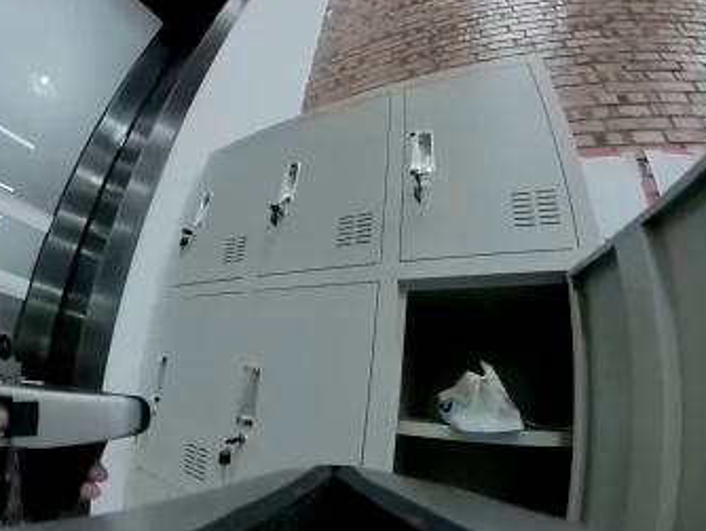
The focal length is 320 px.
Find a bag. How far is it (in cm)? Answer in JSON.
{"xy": [480, 396], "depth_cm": 40.8}
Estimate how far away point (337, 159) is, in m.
0.61
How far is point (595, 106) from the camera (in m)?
0.80
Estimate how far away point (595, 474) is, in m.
0.28
